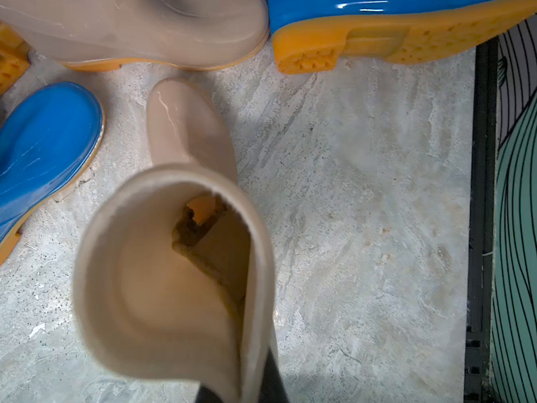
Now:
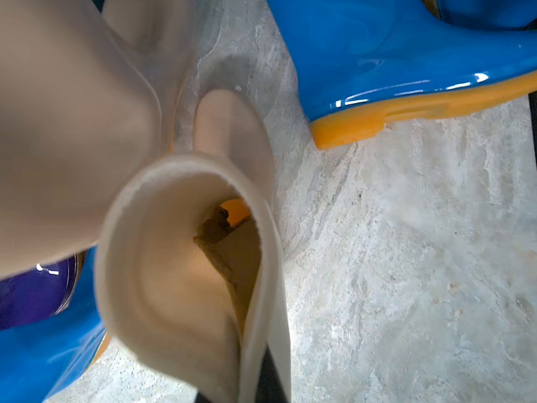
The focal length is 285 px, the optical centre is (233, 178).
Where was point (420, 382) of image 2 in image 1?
[341, 323]
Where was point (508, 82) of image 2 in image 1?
[467, 8]
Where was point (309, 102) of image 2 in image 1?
[276, 9]
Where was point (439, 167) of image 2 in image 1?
[389, 113]
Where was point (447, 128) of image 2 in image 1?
[402, 76]
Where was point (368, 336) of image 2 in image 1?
[299, 273]
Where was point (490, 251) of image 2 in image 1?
[422, 201]
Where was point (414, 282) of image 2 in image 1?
[350, 223]
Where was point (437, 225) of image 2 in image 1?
[379, 169]
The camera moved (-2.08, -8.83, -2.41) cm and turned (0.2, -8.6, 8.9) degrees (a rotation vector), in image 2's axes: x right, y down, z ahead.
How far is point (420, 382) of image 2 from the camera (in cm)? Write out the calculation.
In image 1: (341, 323)
Lens distortion: small, but non-square pixels can throw off triangulation
Depth by eye: about 32.9 cm
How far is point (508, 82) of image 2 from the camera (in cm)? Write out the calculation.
In image 1: (467, 8)
Lens distortion: small, but non-square pixels can throw off triangulation
Depth by eye: about 23.1 cm
